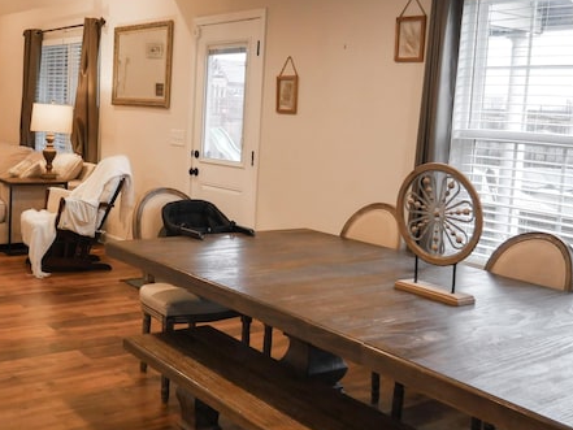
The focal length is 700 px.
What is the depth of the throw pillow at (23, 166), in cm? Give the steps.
Edge pixels: (8, 176), (42, 155)
Real size ≈ 37.3 cm
Size in pixels = √((42 - 8)² + (176 - 155)²) = 40 px
Depth = focal length · real size / size in pixels = 700 · 37.3 / 40 = 652.7 cm
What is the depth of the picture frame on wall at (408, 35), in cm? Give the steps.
Edge pixels: (411, 15), (409, 62)
Real size ≈ 26.3 cm
Size in pixels = √((411 - 409)² + (62 - 15)²) = 47 px
Depth = focal length · real size / size in pixels = 700 · 26.3 / 47 = 391.7 cm
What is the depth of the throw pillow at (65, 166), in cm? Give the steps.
Edge pixels: (52, 166), (82, 166)
Real size ≈ 27.6 cm
Size in pixels = 82 - 52 = 30 px
Depth = focal length · real size / size in pixels = 700 · 27.6 / 30 = 644.0 cm
